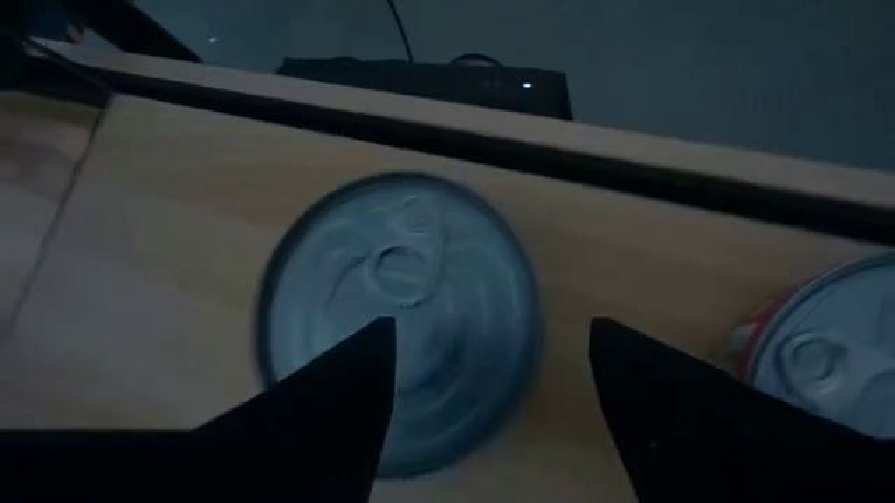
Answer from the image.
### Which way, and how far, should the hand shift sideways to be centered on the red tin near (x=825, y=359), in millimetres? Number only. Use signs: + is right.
+74

